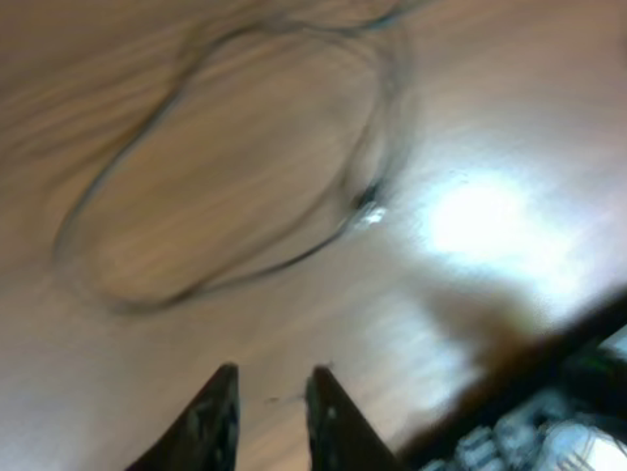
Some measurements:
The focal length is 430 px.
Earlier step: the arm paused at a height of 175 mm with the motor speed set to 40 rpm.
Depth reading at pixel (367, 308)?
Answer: Approximately 31.8 centimetres
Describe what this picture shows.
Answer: A blurry view from above shows a thin dark cable looped on a shiny brown wooden surface, with two dark gripper fingers at the bottom edge and a bright reflection on the right.
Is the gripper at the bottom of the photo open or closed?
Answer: It is open.
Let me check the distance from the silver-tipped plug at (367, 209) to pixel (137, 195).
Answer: Approximately 15.4 centimetres
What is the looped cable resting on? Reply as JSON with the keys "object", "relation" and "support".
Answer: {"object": "looped cable", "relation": "on", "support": "wooden surface"}
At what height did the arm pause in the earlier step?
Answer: The arm paused at a height of 175 mm.
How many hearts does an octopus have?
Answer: An octopus has three hearts.
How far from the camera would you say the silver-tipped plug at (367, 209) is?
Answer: Approximately 30.4 centimetres
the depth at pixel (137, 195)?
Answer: Approximately 25.3 centimetres
